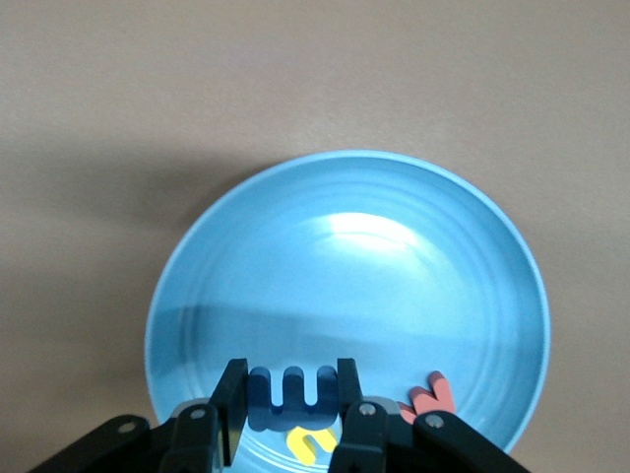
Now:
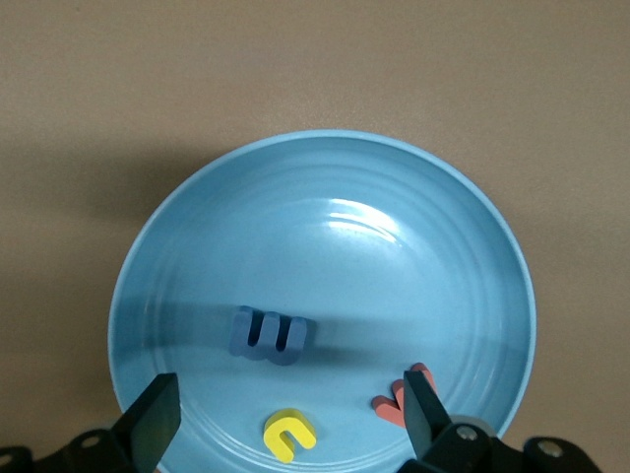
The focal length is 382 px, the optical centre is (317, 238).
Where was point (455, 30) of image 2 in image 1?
[476, 56]
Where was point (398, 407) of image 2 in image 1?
[415, 413]
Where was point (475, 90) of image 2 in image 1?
[494, 113]
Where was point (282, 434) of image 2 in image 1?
[304, 438]
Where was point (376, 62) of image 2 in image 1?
[402, 85]
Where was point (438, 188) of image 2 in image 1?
[459, 206]
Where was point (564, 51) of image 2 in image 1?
[578, 78]
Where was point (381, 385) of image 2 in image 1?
[399, 392]
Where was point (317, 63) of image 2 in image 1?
[346, 85]
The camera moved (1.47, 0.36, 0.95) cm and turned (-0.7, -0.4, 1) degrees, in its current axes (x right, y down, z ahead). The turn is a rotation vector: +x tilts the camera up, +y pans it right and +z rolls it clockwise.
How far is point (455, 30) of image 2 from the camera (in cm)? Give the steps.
In image 1: (476, 56)
Lens distortion: small
Corrected for the turn = (476, 56) rotated by (0.7, 0.4, -1) degrees = (477, 47)
Parallax in x = 477 - 455 = 22 px
Pixels from centre = 477 - 317 = 160 px
Depth = (focal length * move right - pixels from centre * move ahead) / parallax = (382 * 1.47 - 160 * 0.95) / 22 = (561.54 - 152) / 22 = 409.54 / 22 = 18.6 cm
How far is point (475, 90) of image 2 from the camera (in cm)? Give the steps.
In image 1: (494, 113)
Lens distortion: small
Corrected for the turn = (494, 113) rotated by (0.7, 0.4, -1) degrees = (496, 104)
Parallax in x = 496 - 475 = 21 px
Pixels from centre = 496 - 317 = 179 px
Depth = (focal length * move right - pixels from centre * move ahead) / parallax = (382 * 1.47 - 179 * 0.95) / 21 = (561.54 - 170.05) / 21 = 391.49 / 21 = 18.6 cm
